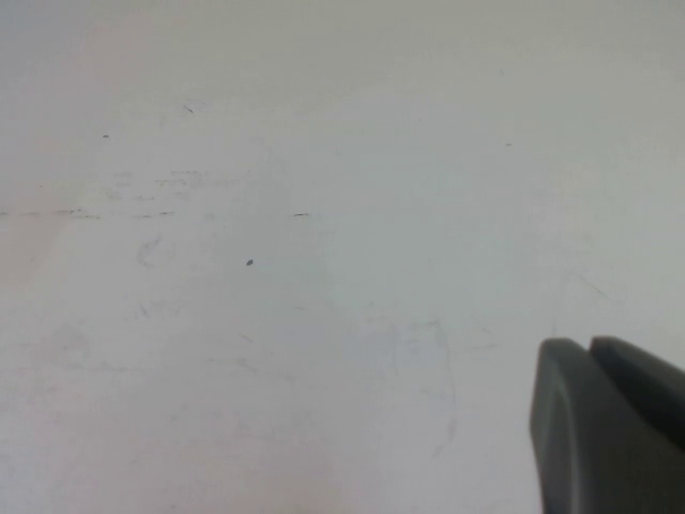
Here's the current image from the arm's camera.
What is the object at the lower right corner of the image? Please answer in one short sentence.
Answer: It appears to be part of the dark gripper that belongs to the robot or hand-held device.
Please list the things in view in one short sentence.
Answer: The view contains a scuffed, whitish surface and a dark gripper.
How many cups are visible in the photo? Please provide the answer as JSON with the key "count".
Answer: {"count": 0}
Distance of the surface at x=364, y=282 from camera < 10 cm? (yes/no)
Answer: No
